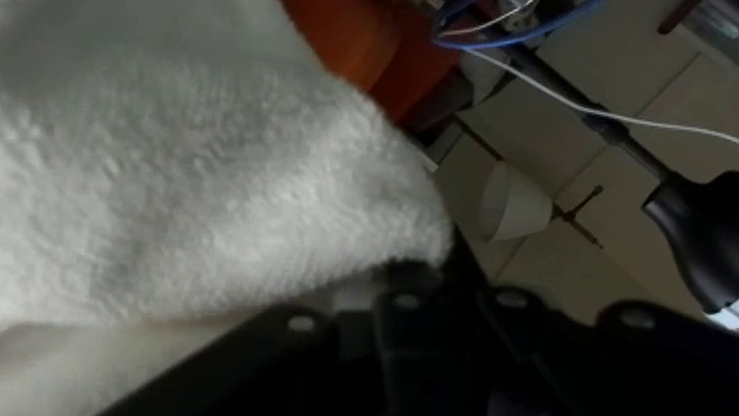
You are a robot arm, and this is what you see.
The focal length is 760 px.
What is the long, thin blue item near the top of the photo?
It appears to be a cable or cord.
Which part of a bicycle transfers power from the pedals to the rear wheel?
The chain.
Could you estimate how far the spot at (510,266) is from the camera, in centimetres? No need to be exact. Don't use digits.
Two hundred fifty-nine centimetres
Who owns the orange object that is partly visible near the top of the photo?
The photo does not show who owns the orange object, so I cannot tell.
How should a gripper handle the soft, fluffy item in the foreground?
It should pinch a fold of the fabric firmly and lift it slowly, keeping it clear of the nearby cables.
